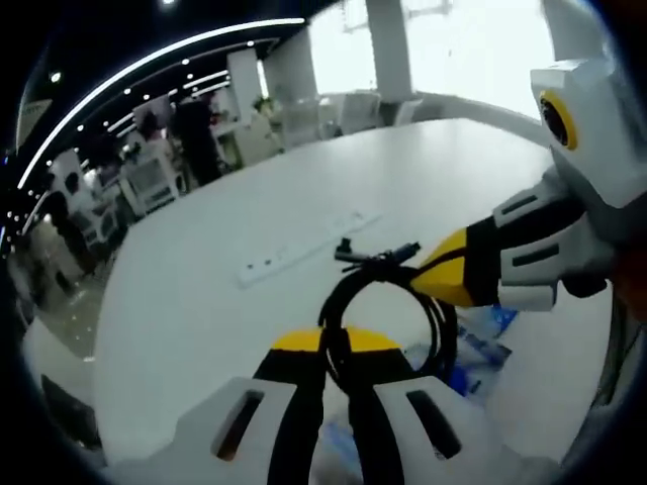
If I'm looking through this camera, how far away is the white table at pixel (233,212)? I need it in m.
Approx. 0.53 m

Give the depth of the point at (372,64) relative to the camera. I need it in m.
Approx. 2.32 m

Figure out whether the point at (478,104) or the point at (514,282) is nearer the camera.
The point at (514,282)

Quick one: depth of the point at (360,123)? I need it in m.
Approx. 2.19 m

